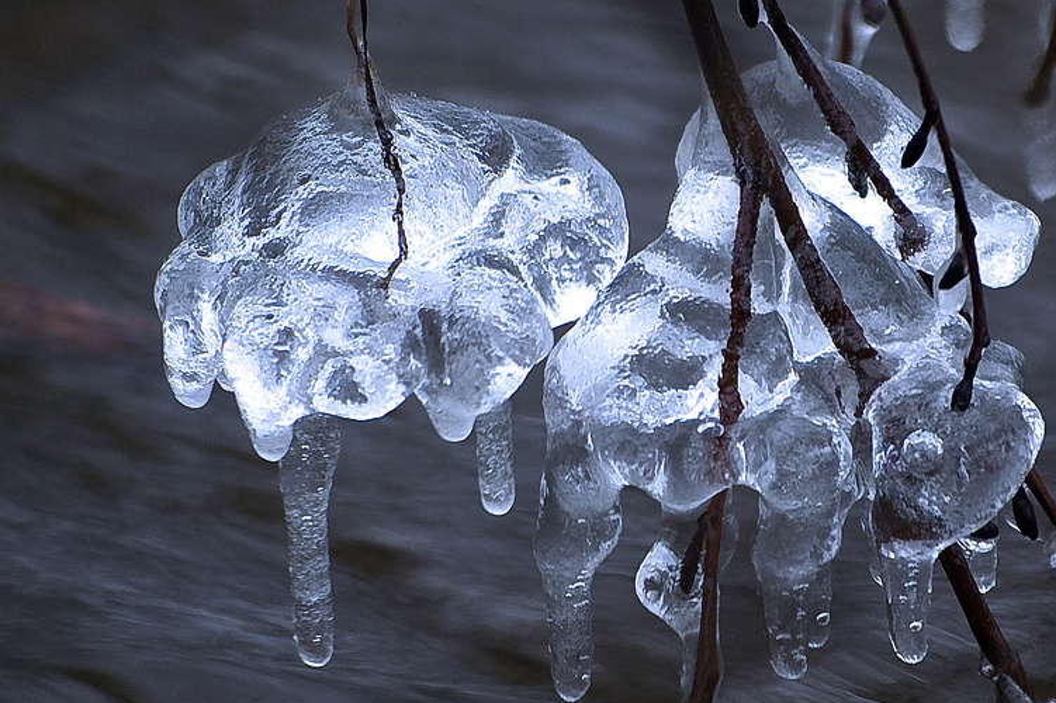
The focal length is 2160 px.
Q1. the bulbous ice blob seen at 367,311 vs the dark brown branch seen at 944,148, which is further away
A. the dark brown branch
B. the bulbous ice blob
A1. B. the bulbous ice blob

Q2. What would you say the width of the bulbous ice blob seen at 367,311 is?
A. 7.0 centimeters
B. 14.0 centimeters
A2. A. 7.0 centimeters

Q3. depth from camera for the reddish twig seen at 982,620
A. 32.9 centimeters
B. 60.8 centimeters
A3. A. 32.9 centimeters

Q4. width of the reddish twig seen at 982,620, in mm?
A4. 4 millimeters

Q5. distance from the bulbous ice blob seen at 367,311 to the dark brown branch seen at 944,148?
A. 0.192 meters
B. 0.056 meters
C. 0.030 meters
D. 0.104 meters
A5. D. 0.104 meters

